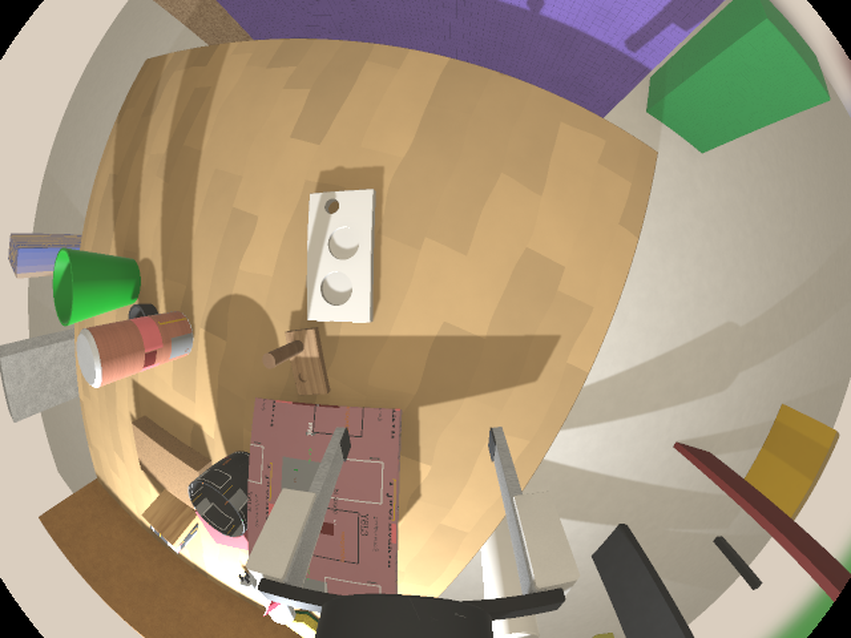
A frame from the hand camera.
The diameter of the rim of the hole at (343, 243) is 2.8 cm.
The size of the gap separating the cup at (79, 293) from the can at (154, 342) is 6.2 cm.
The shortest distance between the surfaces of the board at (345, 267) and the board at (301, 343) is 0.7 cm.
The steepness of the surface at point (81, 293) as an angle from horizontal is 83°.
